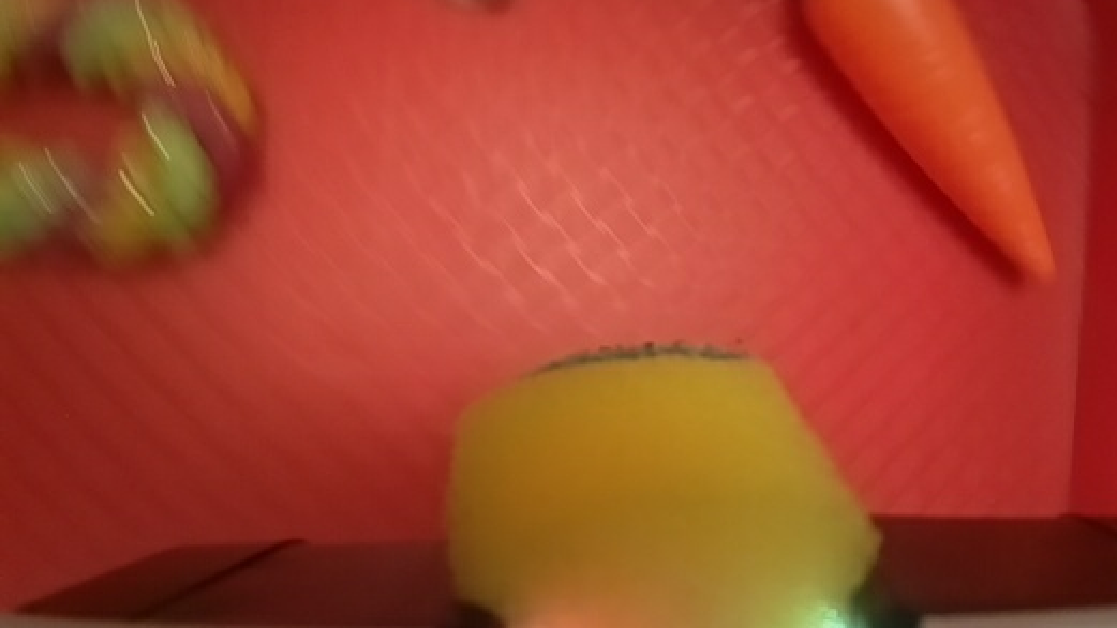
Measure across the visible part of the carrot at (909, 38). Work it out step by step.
True size ≈ 3.5 cm
Opposite edges: (845, 78), (956, 9)
Size in pixels = sqrt((956 - 845)^2 + (78 - 9)^2) = 131 px
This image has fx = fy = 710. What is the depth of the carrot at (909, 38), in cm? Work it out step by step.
Depth = focal length * true size / size in pixels = 710 * 3.5 / 131 = 19.0 cm
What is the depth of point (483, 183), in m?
0.181
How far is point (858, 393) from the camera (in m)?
0.208
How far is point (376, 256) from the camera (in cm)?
17.5
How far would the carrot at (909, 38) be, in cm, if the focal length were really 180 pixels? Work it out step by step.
Depth = focal length * true size / size in pixels = 180 * 3.5 / 131 = 4.8 cm
